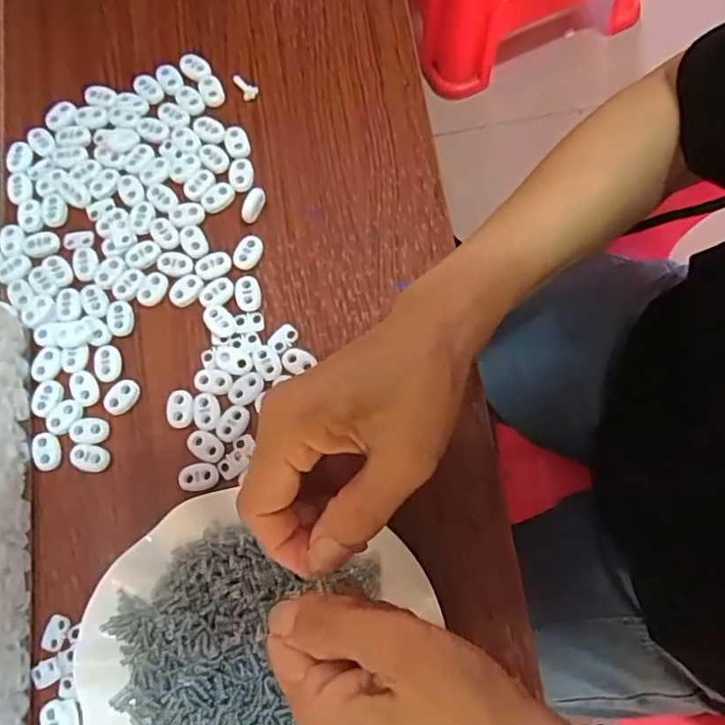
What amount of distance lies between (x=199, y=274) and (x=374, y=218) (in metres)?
0.116

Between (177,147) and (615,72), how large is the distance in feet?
3.080

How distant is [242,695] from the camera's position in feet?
0.952

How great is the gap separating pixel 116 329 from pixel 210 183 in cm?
11.1

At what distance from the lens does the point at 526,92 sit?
1.053m

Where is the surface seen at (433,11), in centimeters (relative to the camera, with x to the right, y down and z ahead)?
(11.3, -53.9, 97.5)

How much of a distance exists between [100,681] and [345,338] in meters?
0.228

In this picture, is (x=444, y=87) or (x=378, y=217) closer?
(x=378, y=217)

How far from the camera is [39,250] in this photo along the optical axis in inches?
15.63

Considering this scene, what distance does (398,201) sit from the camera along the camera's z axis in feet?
1.298

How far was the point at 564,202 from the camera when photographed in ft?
0.975

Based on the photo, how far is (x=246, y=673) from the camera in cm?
29.5

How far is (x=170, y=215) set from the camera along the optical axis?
396 millimetres

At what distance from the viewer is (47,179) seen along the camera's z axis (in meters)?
0.411

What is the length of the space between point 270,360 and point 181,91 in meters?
0.202

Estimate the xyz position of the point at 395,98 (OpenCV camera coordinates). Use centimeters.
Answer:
(2.4, -17.7, 42.4)

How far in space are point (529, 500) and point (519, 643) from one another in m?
0.360

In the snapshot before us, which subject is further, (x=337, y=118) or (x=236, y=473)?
(x=337, y=118)

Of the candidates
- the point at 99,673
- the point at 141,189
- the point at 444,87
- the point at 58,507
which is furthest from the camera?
the point at 444,87

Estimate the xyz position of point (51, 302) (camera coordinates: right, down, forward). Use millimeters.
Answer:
(-192, -34, 382)

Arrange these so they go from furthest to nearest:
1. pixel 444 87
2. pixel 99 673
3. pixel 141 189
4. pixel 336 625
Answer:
pixel 444 87, pixel 141 189, pixel 99 673, pixel 336 625

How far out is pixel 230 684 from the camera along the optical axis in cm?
29.2

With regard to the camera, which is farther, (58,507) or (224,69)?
(224,69)
